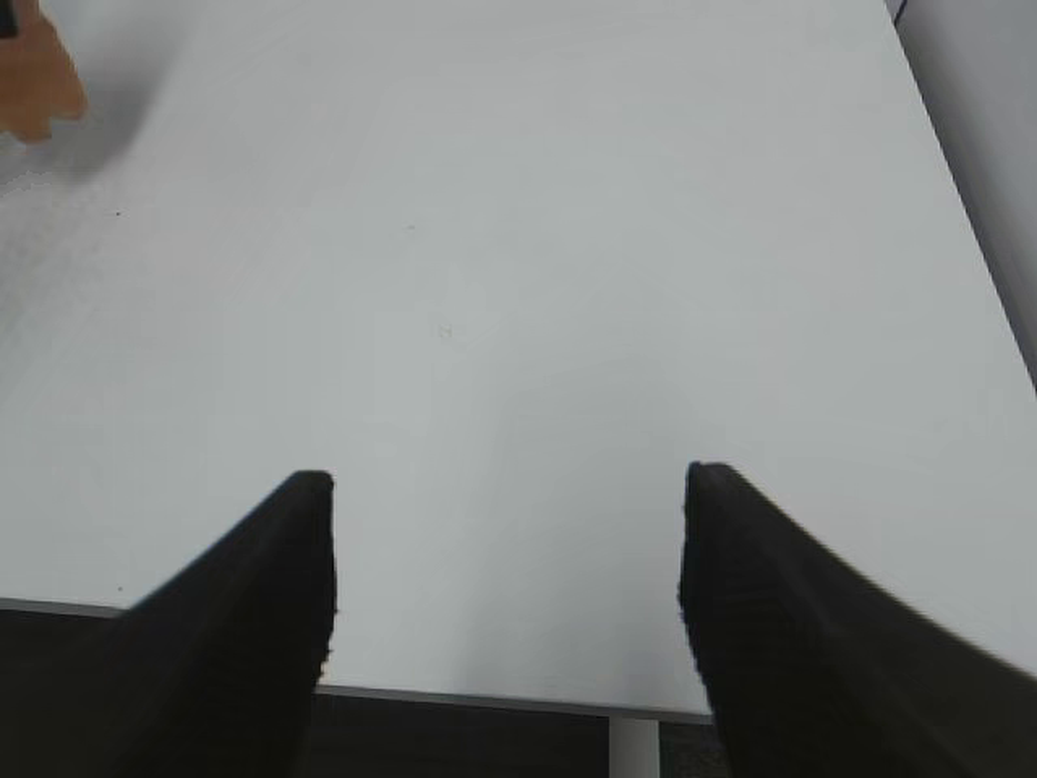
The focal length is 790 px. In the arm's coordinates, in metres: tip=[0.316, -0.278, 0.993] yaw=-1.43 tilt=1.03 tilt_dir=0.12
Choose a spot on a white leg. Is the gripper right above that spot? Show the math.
White leg: at (632, 738)
Spot straight below the gripper: (483, 761)
Error right in the picture ≈ 0.063 m
Error up in the picture ≈ 0.013 m
Picture right, in the arm's axes = (cos(yaw), sin(yaw)) = (cos(-1.43), sin(-1.43)) = (0.140, -0.990)
Picture up, in the arm's axes = (-sin(yaw), cos(yaw)) = (0.990, 0.140)
Move = error right * picture right + error up * picture up = 0.063 * (0.140, -0.990) + 0.013 * (0.990, 0.140) = (0.022, -0.061) m
Target = tip + move = (0.316, -0.278) + (0.022, -0.061) = (0.338, -0.339) m
Length of the move = sqrt(0.022^2 + (-0.061)^2) = 0.065 m
Lined up (within 0.02 m)? 0.065 >= 0.02, so no
